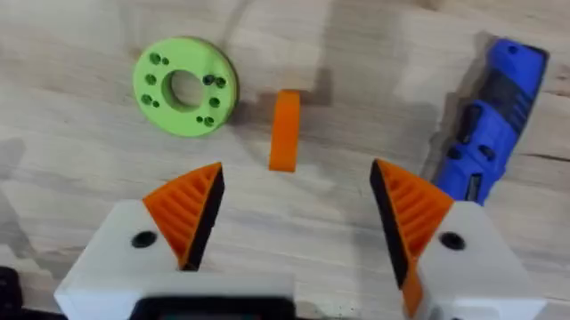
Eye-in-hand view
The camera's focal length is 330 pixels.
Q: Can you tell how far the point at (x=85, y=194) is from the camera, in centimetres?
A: 35.5cm
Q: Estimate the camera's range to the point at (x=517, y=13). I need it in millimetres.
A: 273mm
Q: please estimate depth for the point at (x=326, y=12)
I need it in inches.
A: 10.9in
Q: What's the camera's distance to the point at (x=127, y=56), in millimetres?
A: 294mm
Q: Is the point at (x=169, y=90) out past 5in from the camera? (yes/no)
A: yes
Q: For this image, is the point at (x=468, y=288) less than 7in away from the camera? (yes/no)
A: yes
